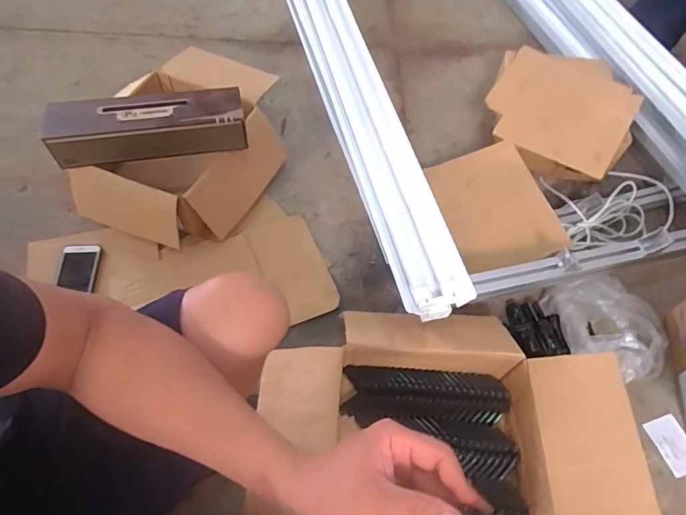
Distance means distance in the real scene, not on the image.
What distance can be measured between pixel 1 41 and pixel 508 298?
1.79m

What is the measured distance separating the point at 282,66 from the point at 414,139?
0.45m

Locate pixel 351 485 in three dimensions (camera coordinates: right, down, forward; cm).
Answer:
(0.6, 16.6, 32.9)

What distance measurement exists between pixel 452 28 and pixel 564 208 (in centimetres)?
76.4

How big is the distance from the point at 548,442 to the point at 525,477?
10.5 centimetres

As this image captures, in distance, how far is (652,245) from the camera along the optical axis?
0.87 m

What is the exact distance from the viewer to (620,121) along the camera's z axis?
106.3 centimetres

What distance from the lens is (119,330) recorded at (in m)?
0.41

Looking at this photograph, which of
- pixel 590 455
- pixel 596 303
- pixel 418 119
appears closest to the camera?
pixel 590 455

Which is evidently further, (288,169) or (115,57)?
(115,57)

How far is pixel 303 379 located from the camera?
73.2cm

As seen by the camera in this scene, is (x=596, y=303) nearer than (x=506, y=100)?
Yes

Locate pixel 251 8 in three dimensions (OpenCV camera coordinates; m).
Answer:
(-0.306, -0.838, 1.519)

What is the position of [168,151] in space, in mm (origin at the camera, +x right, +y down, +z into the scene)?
(-374, -228, 970)

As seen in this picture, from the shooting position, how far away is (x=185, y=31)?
147.2 centimetres

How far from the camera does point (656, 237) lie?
867mm

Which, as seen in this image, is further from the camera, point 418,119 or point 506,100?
point 418,119

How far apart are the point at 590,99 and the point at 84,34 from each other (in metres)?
1.57

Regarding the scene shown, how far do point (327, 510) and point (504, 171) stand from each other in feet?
2.81

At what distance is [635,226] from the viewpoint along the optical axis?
1.08 m

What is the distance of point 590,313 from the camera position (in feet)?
3.16

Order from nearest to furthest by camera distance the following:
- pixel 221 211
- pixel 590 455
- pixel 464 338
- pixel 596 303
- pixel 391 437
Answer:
pixel 391 437 < pixel 590 455 < pixel 464 338 < pixel 596 303 < pixel 221 211

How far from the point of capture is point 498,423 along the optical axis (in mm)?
809
